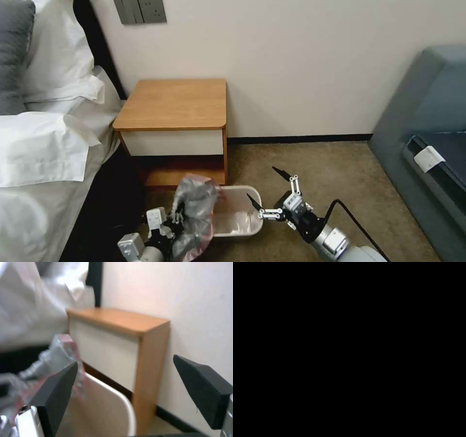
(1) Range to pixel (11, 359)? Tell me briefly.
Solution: Depth: 46 centimeters.
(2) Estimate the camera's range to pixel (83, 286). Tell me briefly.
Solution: Roughly 67 centimeters from the viewpoint.
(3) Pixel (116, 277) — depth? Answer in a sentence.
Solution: It's about 75 centimeters away.
